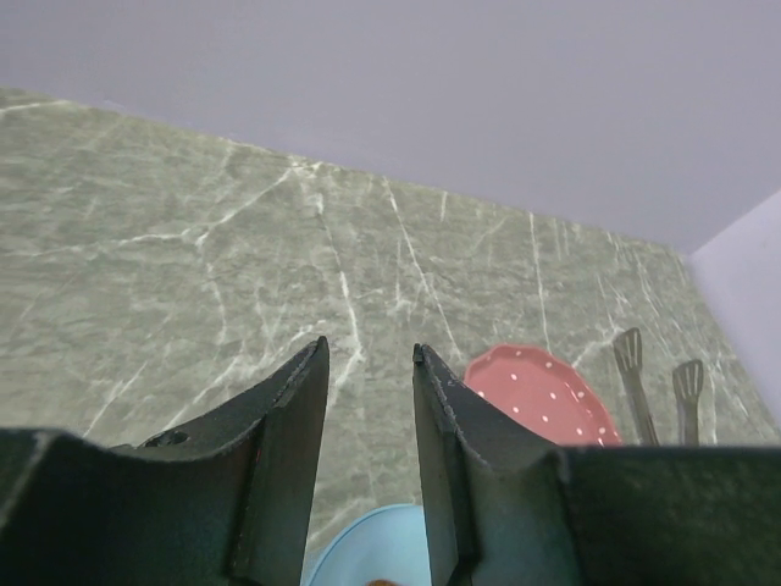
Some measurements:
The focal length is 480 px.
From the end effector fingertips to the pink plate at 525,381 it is 39.2cm.
